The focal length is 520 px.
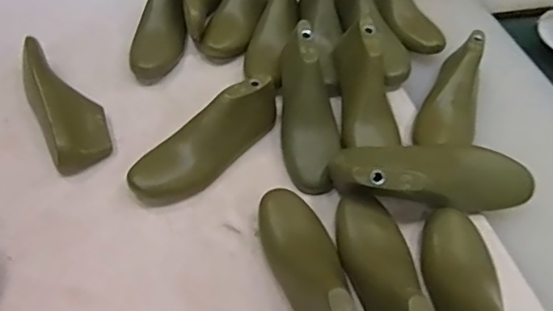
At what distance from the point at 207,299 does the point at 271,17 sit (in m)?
0.456

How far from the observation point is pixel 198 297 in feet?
1.899

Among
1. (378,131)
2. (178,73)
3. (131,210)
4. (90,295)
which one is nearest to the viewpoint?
(90,295)

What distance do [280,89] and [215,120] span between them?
140 millimetres

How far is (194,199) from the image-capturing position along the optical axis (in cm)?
66.1

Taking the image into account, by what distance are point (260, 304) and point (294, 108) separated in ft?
0.860

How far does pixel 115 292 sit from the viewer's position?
56.5 centimetres

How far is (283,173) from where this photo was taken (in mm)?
685

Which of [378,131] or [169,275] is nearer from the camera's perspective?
[169,275]

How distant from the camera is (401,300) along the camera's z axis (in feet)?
1.705

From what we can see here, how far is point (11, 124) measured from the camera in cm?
67.8

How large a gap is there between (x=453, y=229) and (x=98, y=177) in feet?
1.452

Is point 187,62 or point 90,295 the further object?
point 187,62

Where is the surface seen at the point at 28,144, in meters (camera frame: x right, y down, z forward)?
(-0.339, -0.014, 0.667)

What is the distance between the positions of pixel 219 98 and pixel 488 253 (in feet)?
1.201

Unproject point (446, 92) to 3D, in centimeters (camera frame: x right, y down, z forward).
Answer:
(23.2, -8.9, 76.0)

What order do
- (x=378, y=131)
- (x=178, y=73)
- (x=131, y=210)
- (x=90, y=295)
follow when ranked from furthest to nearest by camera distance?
1. (x=178, y=73)
2. (x=378, y=131)
3. (x=131, y=210)
4. (x=90, y=295)

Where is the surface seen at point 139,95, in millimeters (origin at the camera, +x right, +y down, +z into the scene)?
(-209, -91, 761)

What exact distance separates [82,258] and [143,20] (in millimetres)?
401

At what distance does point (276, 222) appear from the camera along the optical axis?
1.966 feet

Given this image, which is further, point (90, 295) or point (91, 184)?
point (91, 184)

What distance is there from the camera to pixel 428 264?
2.001 feet

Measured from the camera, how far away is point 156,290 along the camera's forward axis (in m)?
0.572
